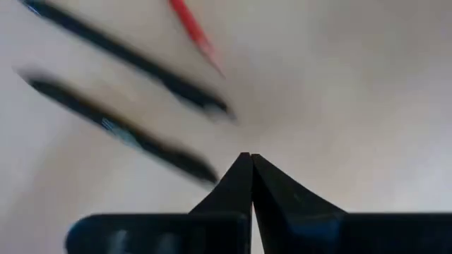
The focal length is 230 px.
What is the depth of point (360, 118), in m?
0.15
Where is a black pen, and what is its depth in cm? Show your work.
Position in the image: (47, 85)
Edge pixels: (114, 136), (123, 119)
Size in the image = √((123 - 114)² + (136 - 119)²) = 19 px
Actual size ≈ 1.2 cm
Distance = focal length · actual size / size in the image = 230 · 1.2 / 19 = 14.5 cm
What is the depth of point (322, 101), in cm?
14.3
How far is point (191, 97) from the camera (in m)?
0.14
